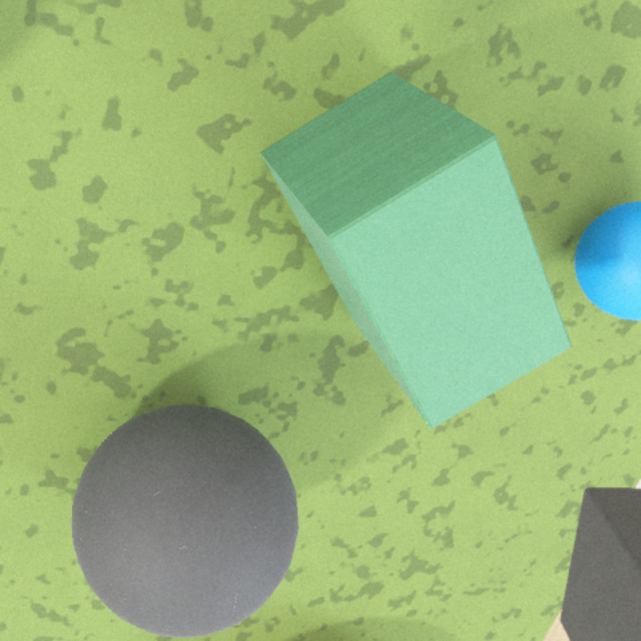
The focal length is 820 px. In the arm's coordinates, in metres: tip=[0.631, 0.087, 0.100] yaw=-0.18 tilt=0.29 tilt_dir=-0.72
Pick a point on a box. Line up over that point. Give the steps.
Box: pixel (422, 243)
Going straight down, the gripper lands at: (122, 172)
Error right in the picture ≈ 0.066 m
Error up in the picture ≈ -0.001 m
Picture right, in the arm's axes = (cos(yaw), sin(yaw)) = (cos(-0.18), sin(-0.18)) = (0.984, -0.179)
Picture up, in the arm's axes = (-sin(yaw), cos(yaw)) = (0.179, 0.984)
Move = error right * picture right + error up * picture up = 0.066 * (0.984, -0.179) + (-0.001) * (0.179, 0.984) = (0.065, -0.013) m
New position = tip + move = (0.631, 0.087) + (0.065, -0.013) = (0.696, 0.074) m
Length of the move = sqrt(0.065^2 + (-0.013)^2) = 0.066 m
Lined up already (within 0.02 m)? 0.066 >= 0.02, so no
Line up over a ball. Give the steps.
Ball: pixel (184, 521)
Going straight down, the gripper lands at: (122, 172)
Error right in the picture ≈ 0.005 m
Error up in the picture ≈ -0.080 m
Picture right, in the arm's axes = (cos(yaw), sin(yaw)) = (cos(-0.18), sin(-0.18)) = (0.984, -0.179)
Picture up, in the arm's axes = (-sin(yaw), cos(yaw)) = (0.179, 0.984)
Move = error right * picture right + error up * picture up = 0.005 * (0.984, -0.179) + (-0.080) * (0.179, 0.984) = (-0.009, -0.080) m
New position = tip + move = (0.631, 0.087) + (-0.009, -0.080) = (0.622, 0.007) m
Length of the move = sqrt((-0.009)^2 + (-0.080)^2) = 0.081 m
Lined up already (within 0.02 m)? 0.081 >= 0.02, so no
